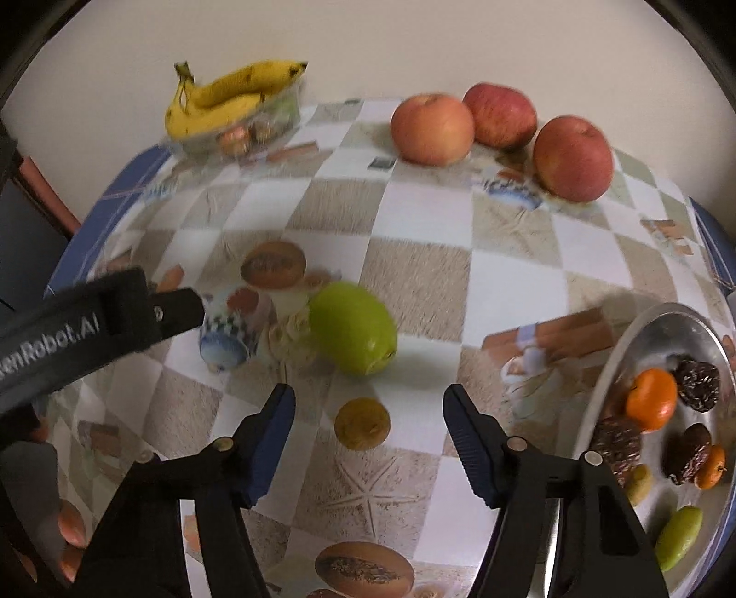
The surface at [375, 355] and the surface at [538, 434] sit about 3.9 inches from each other.
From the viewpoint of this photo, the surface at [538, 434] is 4.8 inches away.
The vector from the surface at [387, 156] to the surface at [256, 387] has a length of 8.5 inches.
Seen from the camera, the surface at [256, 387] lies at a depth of 6.1 inches.
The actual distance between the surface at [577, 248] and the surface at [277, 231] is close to 8.8 inches.
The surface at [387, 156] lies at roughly 8.9 inches from the camera.
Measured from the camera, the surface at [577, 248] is 6.2 inches away.
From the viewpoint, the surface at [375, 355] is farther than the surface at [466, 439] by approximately 1.5 inches.
